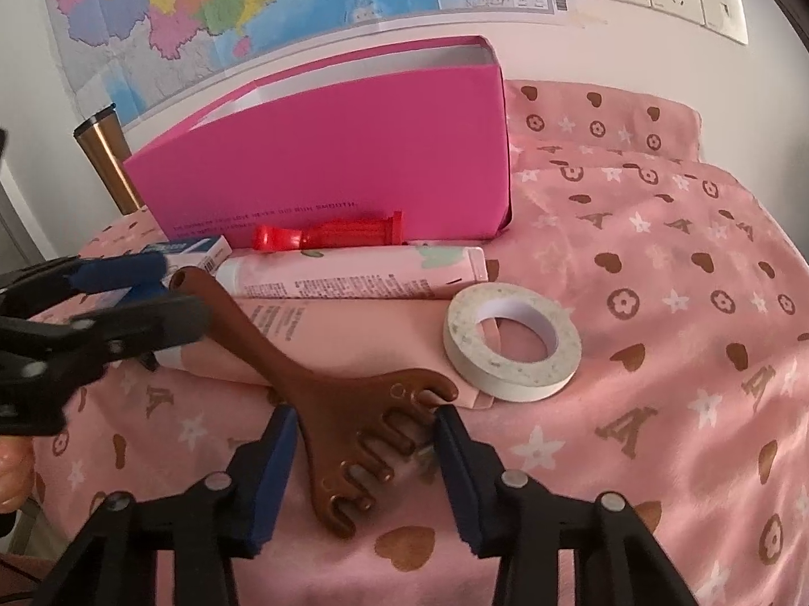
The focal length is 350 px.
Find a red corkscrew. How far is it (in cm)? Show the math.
Location: (337, 234)
Edges: (253, 242), (401, 227)
Size in pixels = √((401 − 253)² + (242 − 227)²) = 149 px
Physical size ≈ 7.4 cm
Distance = focal length × physical size ÷ size in pixels = 350 × 7.4 ÷ 149 = 17.4 cm
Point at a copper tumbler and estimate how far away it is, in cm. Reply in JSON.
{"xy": [100, 136], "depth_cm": 37.4}
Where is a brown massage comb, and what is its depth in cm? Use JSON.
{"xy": [341, 413], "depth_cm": 12.2}
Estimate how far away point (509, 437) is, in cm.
11.3
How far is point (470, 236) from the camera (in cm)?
20.1
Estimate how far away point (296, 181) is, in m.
0.20
